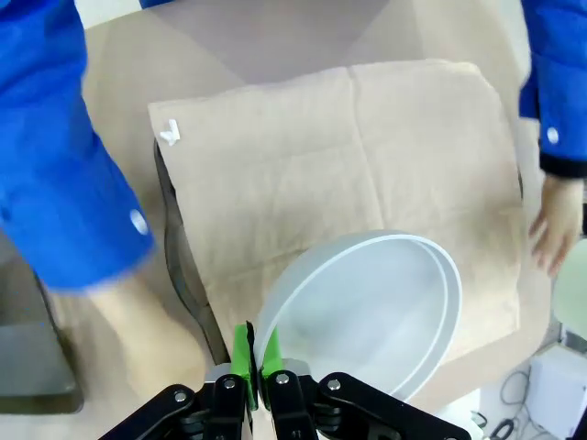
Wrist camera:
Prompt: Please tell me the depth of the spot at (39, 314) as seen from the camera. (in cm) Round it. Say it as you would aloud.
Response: Thirty-one centimetres

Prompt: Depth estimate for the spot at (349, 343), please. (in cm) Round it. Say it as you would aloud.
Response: Seventeen centimetres

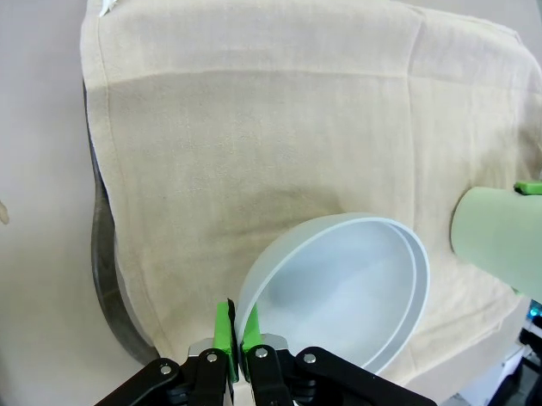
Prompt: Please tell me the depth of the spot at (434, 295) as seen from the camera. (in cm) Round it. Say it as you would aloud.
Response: Twenty-four centimetres

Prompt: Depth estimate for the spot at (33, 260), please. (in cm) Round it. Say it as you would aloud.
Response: Fifteen centimetres

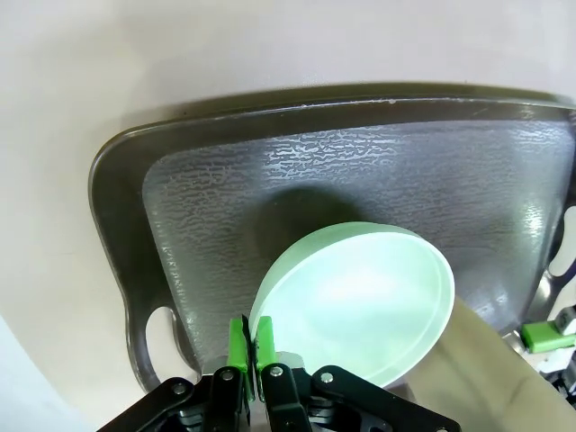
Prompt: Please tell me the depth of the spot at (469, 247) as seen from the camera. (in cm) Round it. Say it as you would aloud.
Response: Twenty-two centimetres

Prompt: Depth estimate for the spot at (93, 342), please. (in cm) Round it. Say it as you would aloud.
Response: Nineteen centimetres

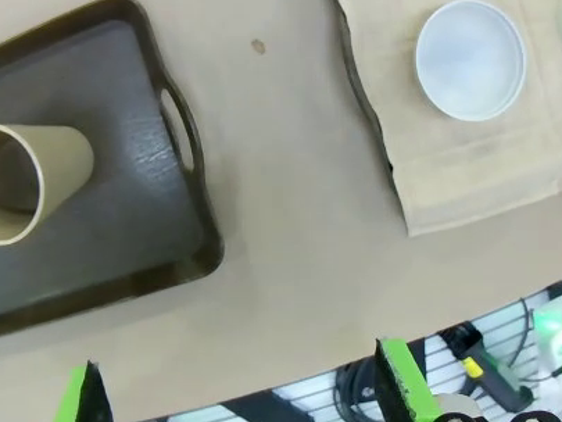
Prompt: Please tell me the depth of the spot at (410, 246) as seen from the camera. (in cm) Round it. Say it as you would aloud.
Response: Fifty-three centimetres

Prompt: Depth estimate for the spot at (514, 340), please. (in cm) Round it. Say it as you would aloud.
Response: Seventy-three centimetres

